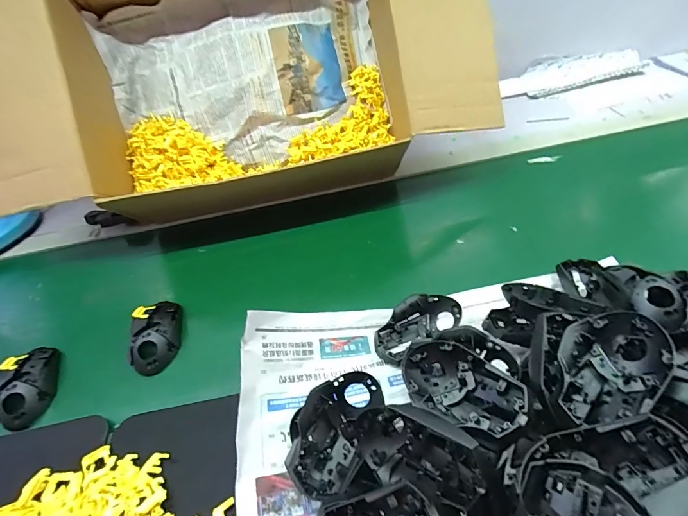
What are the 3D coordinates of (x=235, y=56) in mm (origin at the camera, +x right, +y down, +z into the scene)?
(-197, -368, 672)

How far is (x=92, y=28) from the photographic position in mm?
617

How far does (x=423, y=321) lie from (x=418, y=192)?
291 millimetres

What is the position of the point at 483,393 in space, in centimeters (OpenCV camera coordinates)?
(13.3, 12.9, 35.1)

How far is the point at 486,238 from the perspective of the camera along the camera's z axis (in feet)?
2.113

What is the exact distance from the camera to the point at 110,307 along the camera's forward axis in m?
0.609

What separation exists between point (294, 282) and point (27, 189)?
42.3cm

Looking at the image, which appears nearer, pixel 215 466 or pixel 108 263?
pixel 215 466

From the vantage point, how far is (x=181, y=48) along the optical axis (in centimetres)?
67.7

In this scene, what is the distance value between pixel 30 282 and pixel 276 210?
0.456 meters

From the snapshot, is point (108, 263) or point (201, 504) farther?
point (108, 263)

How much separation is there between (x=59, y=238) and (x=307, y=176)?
21.22 inches

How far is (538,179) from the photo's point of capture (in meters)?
0.720

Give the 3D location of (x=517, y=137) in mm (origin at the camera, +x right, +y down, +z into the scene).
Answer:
(371, -257, 787)

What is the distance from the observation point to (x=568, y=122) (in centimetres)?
82.5

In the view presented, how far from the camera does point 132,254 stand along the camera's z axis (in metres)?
0.684

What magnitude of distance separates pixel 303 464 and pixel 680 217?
1.271 metres

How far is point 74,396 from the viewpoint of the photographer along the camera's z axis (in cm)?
49.0

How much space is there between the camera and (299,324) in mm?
469

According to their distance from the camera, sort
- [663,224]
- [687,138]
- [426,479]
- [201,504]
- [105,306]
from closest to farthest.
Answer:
[426,479] → [201,504] → [105,306] → [687,138] → [663,224]

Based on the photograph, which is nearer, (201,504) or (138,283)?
(201,504)

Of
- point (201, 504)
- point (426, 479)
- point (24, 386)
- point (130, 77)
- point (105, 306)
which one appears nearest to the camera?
point (426, 479)

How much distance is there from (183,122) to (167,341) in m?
0.416
